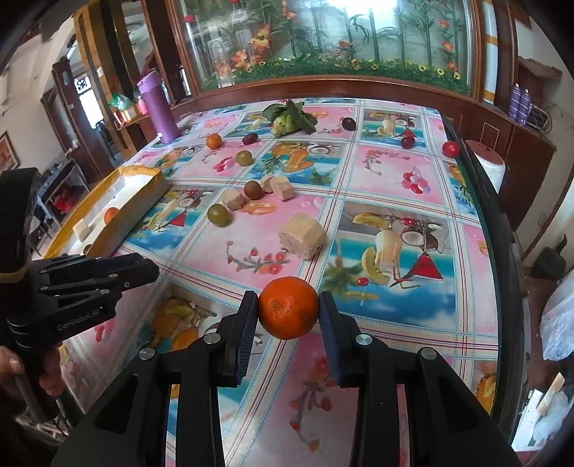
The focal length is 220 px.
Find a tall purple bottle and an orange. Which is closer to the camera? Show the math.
Tall purple bottle: pixel (150, 84), depth ~ 38.5 cm
Orange: pixel (287, 300), depth ~ 10.8 cm
Comparison: 10.8 < 38.5
Answer: orange
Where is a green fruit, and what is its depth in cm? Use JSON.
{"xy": [218, 214], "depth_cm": 23.2}
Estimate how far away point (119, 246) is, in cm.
25.7
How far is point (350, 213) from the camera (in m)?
0.22
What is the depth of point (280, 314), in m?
0.11
